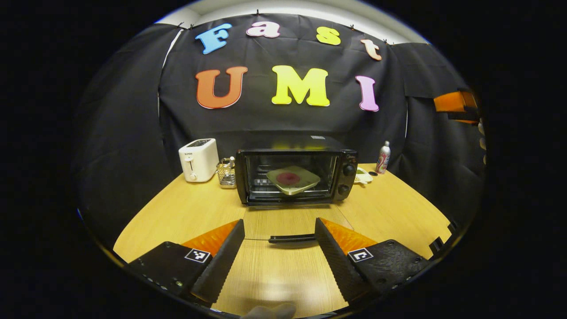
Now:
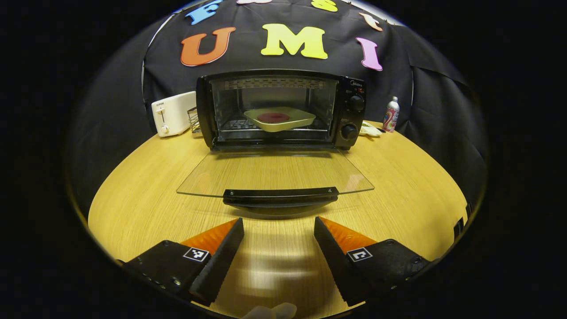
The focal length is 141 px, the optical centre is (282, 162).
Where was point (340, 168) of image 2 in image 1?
[336, 216]
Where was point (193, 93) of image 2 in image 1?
[213, 141]
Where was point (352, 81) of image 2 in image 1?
[348, 155]
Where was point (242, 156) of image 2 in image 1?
[267, 209]
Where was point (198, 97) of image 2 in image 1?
[237, 166]
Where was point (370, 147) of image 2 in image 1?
[362, 194]
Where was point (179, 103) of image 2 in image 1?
[205, 154]
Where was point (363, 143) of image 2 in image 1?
[356, 191]
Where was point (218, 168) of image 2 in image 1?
[252, 218]
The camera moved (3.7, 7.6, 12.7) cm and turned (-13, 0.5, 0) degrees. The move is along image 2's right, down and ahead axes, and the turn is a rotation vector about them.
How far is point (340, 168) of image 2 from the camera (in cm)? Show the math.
In image 1: (336, 216)
Lens distortion: too large to triangulate
Depth ≈ 25.4 cm
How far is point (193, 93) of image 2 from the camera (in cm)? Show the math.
In image 1: (213, 141)
Lens distortion: too large to triangulate
Depth ≈ 41.3 cm
